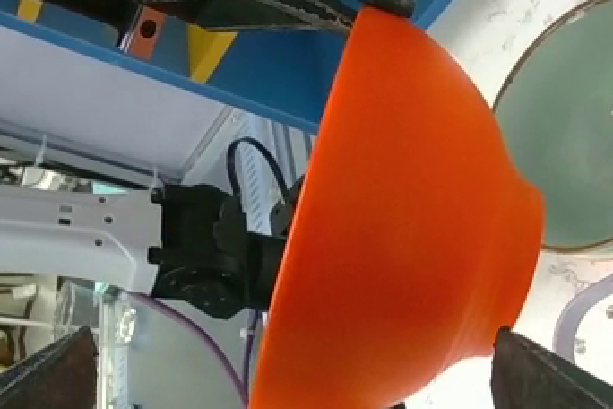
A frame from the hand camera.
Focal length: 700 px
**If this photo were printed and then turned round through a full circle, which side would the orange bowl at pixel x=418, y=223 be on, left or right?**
right

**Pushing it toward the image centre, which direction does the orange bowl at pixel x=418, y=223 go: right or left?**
left

